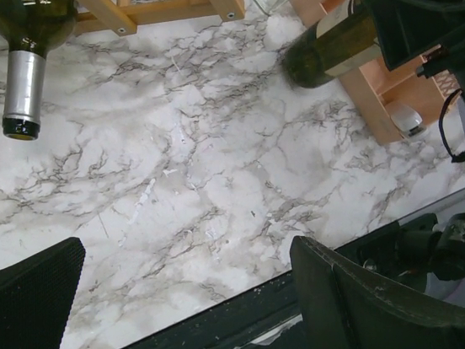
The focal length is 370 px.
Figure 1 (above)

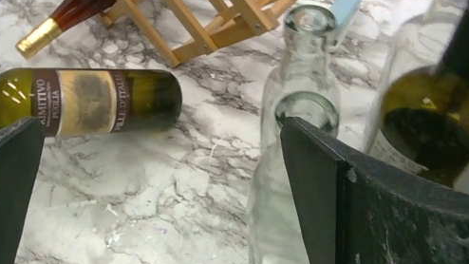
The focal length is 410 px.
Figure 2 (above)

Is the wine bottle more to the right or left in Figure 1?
right
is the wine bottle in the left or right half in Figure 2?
left
